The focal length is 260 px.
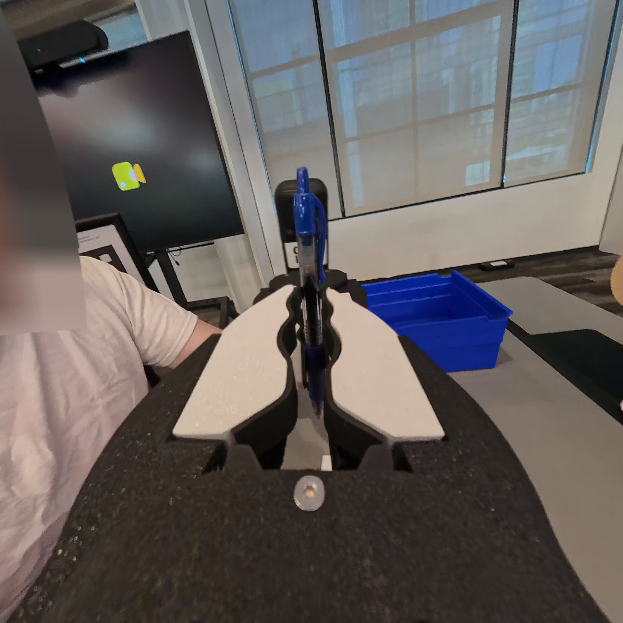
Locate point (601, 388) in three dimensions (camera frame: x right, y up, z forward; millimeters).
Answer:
(381, -102, 343)

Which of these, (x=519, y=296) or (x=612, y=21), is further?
(x=612, y=21)

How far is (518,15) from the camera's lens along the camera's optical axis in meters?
2.086

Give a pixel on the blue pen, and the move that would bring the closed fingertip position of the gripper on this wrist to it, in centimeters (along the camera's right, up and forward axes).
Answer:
(310, 303), offset (0.0, -0.6, -0.8)

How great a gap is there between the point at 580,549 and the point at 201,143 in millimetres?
1841

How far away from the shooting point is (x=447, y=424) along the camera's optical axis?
0.214ft

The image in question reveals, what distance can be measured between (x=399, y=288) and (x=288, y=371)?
0.538 meters

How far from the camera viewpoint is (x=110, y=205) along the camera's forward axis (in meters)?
1.579

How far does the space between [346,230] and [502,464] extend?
2.907 m

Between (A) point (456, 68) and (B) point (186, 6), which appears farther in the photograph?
(A) point (456, 68)

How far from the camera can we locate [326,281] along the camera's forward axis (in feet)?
0.757

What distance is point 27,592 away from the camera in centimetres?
24.0

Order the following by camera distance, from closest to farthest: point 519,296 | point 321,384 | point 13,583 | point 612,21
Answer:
1. point 321,384
2. point 13,583
3. point 519,296
4. point 612,21

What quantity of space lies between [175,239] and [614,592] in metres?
1.934

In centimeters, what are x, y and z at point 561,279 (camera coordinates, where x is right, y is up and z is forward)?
(212.9, 27.3, 222.9)

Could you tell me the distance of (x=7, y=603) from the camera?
22.7 centimetres

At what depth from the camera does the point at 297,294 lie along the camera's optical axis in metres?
0.120

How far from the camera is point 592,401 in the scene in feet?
1.082
